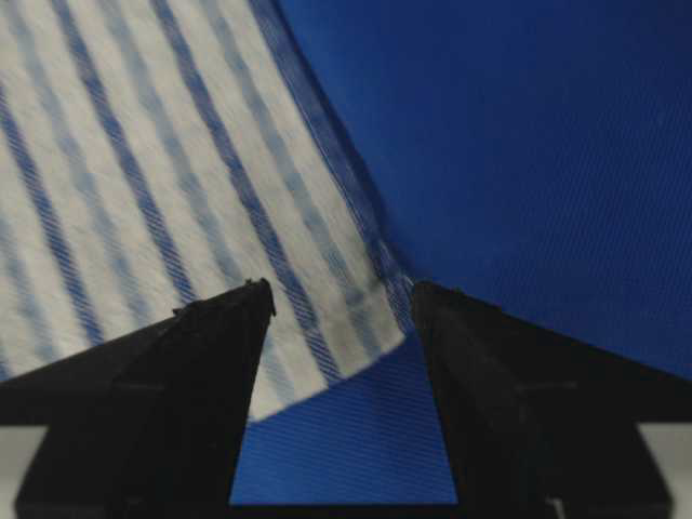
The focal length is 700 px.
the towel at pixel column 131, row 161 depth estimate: 8 in.
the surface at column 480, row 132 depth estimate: 8 in.
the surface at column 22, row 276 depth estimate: 8 in.
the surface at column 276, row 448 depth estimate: 8 in.
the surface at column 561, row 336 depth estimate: 4 in.
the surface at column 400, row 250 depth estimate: 8 in.
